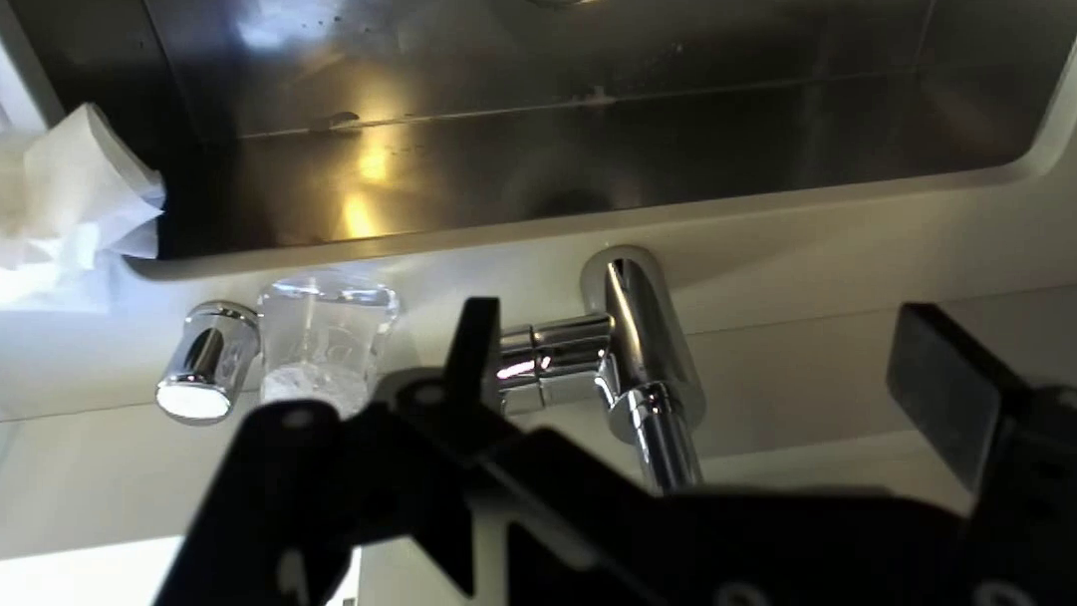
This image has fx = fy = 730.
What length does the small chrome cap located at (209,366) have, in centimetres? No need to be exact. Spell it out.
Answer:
seven centimetres
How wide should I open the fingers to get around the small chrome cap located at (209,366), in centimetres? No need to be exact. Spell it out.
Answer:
four centimetres
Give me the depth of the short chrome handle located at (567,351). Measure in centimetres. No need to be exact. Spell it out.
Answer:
forty centimetres
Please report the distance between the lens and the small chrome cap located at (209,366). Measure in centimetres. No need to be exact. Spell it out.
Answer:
forty-one centimetres
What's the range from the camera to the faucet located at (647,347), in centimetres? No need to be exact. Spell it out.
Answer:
thirty-nine centimetres
